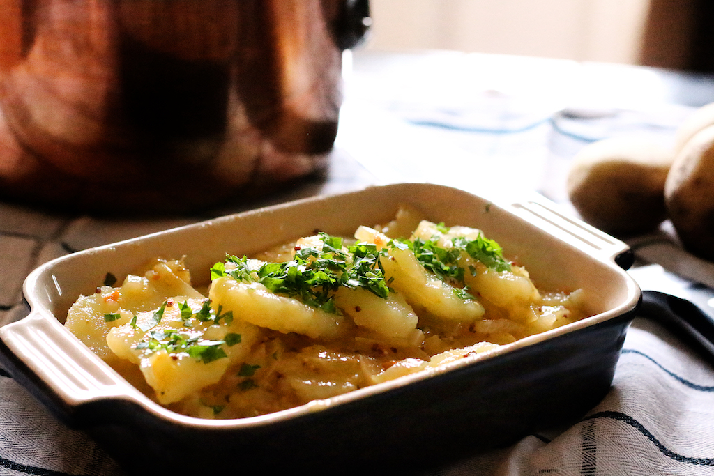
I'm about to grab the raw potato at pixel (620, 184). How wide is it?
4.7 centimetres

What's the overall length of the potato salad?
16.3 centimetres

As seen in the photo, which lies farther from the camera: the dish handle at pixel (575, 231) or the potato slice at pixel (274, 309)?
the dish handle

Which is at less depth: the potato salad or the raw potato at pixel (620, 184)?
the potato salad

